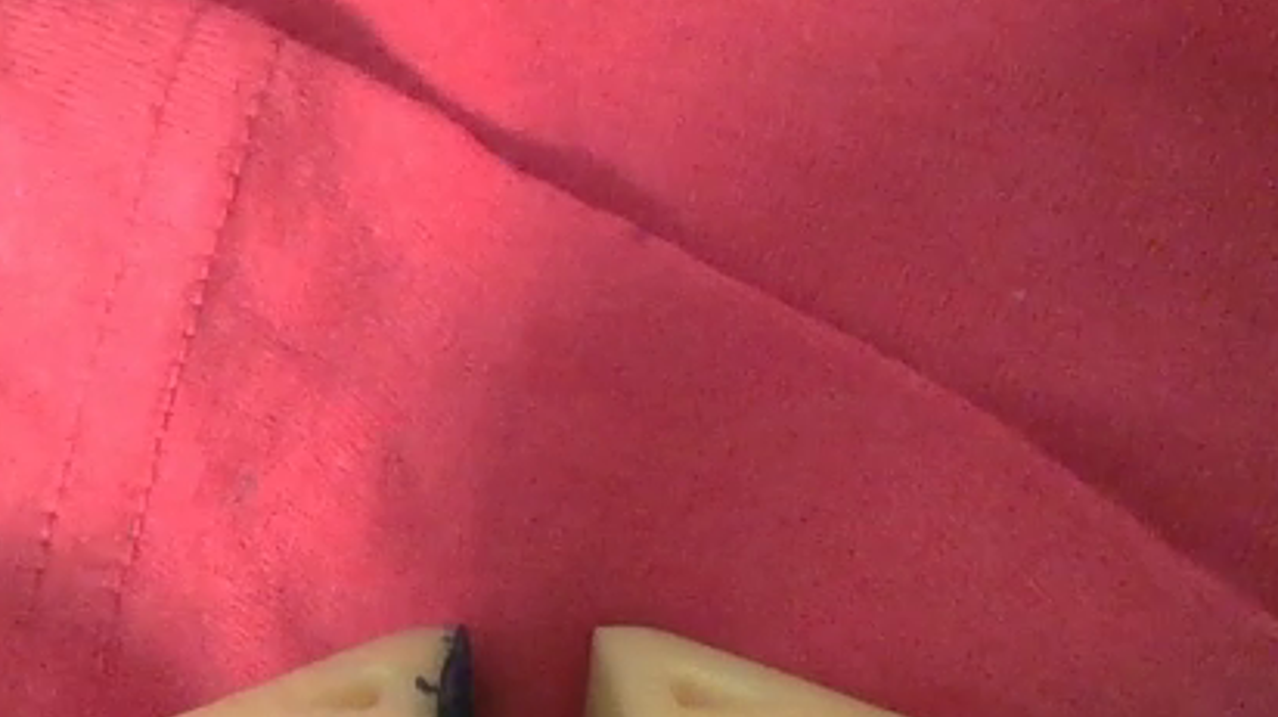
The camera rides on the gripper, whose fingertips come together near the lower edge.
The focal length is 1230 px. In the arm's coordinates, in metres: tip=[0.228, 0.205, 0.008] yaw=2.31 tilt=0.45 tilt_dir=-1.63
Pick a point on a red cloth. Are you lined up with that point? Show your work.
Red cloth: pixel (733, 60)
Going straight down, the gripper lands at: (532, 688)
Gap right in the image ≈ 0.013 m
Gap up in the image ≈ 0.048 m
Image right, in the arm's axes = (cos(yaw), sin(yaw)) = (cos(2.31), sin(2.31)) = (-0.674, 0.739)
Image up, in the arm's axes = (-sin(yaw), cos(yaw)) = (-0.739, -0.674)
Move = gap right × image right + gap up × image up = 0.013 × (-0.674, 0.739) + 0.048 × (-0.739, -0.674) = (-0.044, -0.023) m
Target = tip + move = (0.228, 0.205) + (-0.044, -0.023) = (0.184, 0.182) m
Distance to move = √((-0.044)² + (-0.023)²) = 0.050 m
Lined up (within 0.02 m)? 0.050 ≥ 0.02, so no
